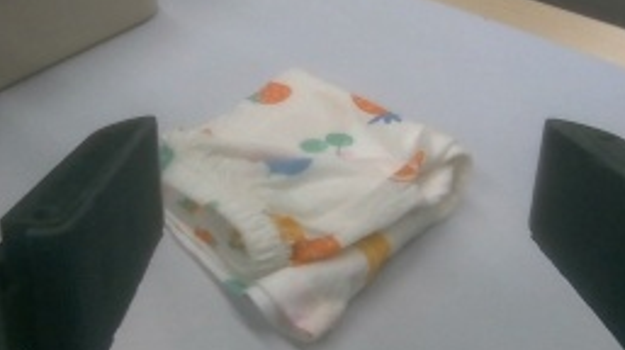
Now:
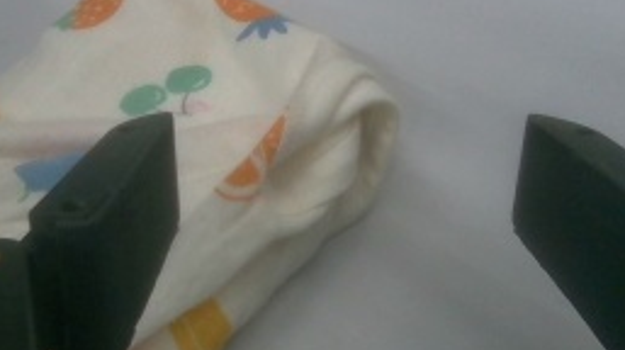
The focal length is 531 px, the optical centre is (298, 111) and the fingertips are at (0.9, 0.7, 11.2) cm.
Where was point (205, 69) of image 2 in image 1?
[349, 136]
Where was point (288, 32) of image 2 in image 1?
[402, 121]
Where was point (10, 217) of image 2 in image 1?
[263, 184]
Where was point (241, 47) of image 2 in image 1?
[372, 127]
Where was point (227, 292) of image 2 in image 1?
[392, 229]
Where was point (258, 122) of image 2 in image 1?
[394, 160]
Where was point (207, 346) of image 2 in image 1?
[379, 257]
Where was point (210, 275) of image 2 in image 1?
[390, 214]
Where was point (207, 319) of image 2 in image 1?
[380, 242]
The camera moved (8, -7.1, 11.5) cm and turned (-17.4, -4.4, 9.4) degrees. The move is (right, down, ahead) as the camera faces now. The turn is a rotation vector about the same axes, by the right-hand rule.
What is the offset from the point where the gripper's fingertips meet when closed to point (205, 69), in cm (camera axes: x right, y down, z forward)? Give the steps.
In image 1: (349, 136)
Lens distortion: small
Without the rotation = (349, 136) rotated by (17.4, 4.4, -9.4) degrees = (383, -41)
Parallax in x = 383 - 205 = 178 px
Pixels from centre = 383 - 298 = 85 px
Depth = (focal length * move right - pixels from centre * move ahead) / parallax = (531 * 8 - 85 * 11.5) / 178 = (4248 - 977.5) / 178 = 3270.5 / 178 = 18.4 cm
Right of the camera = (x - centre x) * depth / focal length = (205 - 298) * 18.4 / 531 = -3.2 cm
Down from the camera = (y - centre y) * depth / focal length = (69 - 111) * 18.4 / 531 = -1.5 cm
Offset = (right, down, depth) - fingertips = (-3.2, -1.5, 18.4) - (0.9, 0.7, 11.2) = (-4.1, -2.2, 7.2) cm
Would the fingertips close on that exact spot? no
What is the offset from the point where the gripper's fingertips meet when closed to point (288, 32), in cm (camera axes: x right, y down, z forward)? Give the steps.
In image 1: (402, 121)
Lens distortion: small
Without the rotation = (402, 121) rotated by (17.4, 4.4, -9.4) degrees = (438, -68)
Parallax in x = 438 - 288 = 150 px
Pixels from centre = 438 - 298 = 140 px
Depth = (focal length * move right - pixels from centre * move ahead) / parallax = (531 * 8 - 140 * 11.5) / 150 = (4248 - 1610) / 150 = 2638 / 150 = 17.6 cm
Right of the camera = (x - centre x) * depth / focal length = (288 - 298) * 17.6 / 531 = -0.3 cm
Down from the camera = (y - centre y) * depth / focal length = (32 - 111) * 17.6 / 531 = -2.6 cm
Offset = (right, down, depth) - fingertips = (-0.3, -2.6, 17.6) - (0.9, 0.7, 11.2) = (-1.2, -3.3, 6.4) cm
Would the fingertips close on that exact spot? no
